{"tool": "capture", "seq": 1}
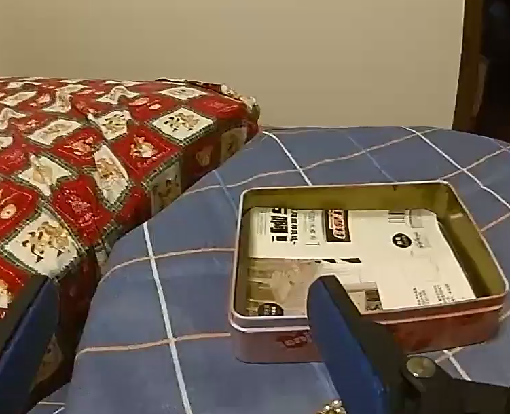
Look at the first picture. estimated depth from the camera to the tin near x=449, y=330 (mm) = 262
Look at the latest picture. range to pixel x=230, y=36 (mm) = 1540
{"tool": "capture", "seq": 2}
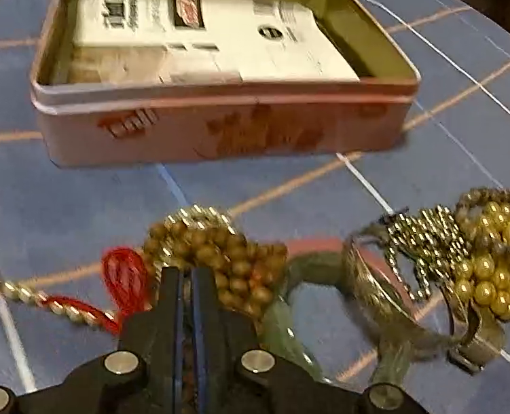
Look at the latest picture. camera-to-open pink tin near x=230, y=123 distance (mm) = 194
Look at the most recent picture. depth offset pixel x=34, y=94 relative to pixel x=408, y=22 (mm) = -193
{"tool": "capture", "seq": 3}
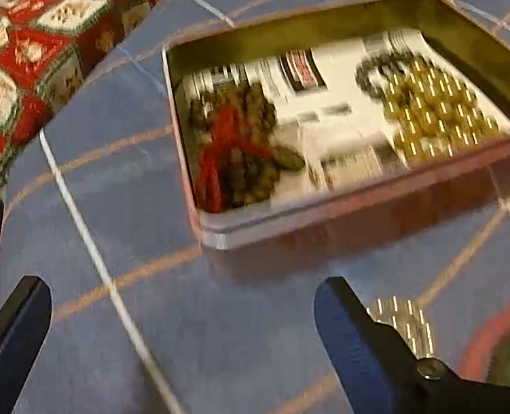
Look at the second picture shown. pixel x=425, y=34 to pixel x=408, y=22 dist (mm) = 20
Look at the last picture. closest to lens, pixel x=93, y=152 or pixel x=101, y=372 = pixel x=101, y=372
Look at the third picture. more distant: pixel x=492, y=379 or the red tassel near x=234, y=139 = red tassel near x=234, y=139
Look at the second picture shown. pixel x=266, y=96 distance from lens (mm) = 188
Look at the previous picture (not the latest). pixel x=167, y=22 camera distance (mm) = 275
